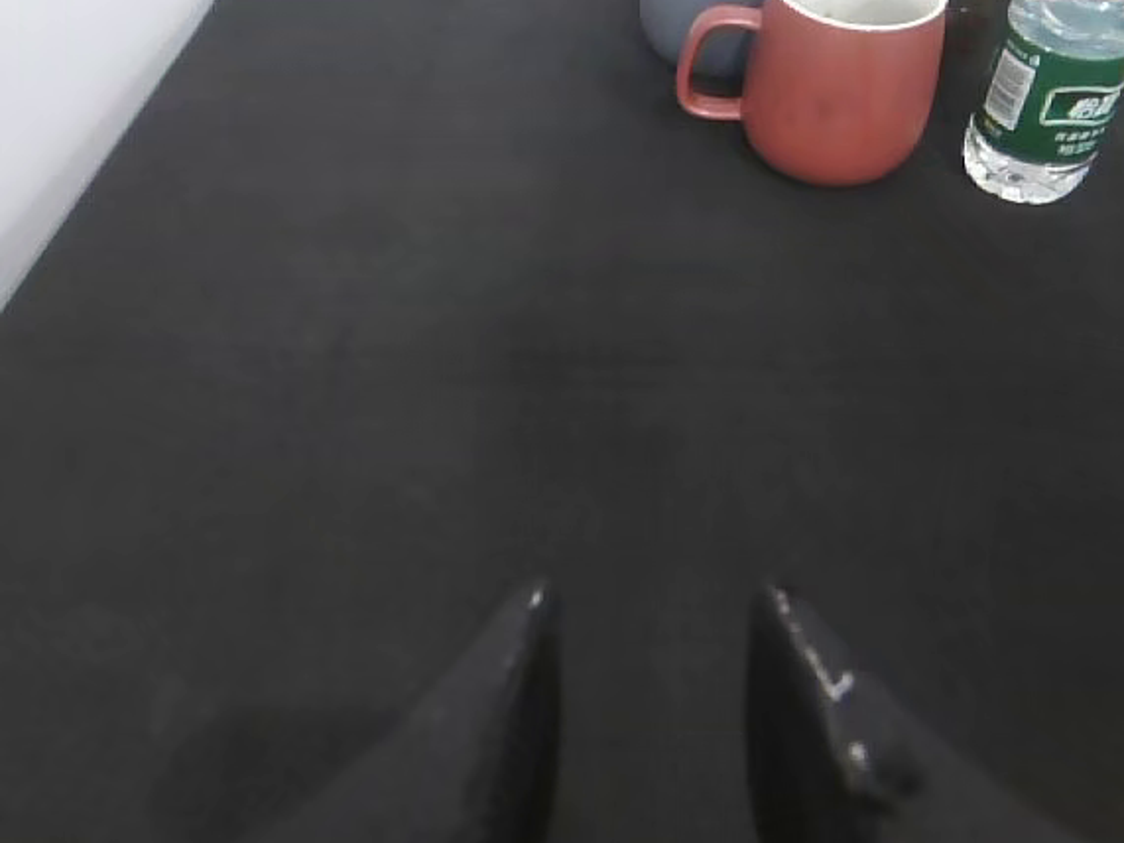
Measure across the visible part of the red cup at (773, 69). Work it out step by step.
Real size ≈ 12.1 cm
Opposite edges: (678, 69), (937, 69)
Size in pixels = 937 - 678 = 259 px
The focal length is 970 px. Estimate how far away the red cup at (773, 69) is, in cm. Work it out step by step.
Depth = focal length · real size / size in pixels = 970 · 12.1 / 259 = 45.3 cm
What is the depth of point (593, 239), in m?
0.433
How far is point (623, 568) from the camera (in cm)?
31.9
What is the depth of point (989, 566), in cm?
32.4
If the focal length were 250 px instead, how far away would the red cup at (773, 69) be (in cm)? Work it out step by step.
Depth = focal length · real size / size in pixels = 250 · 12.1 / 259 = 11.7 cm
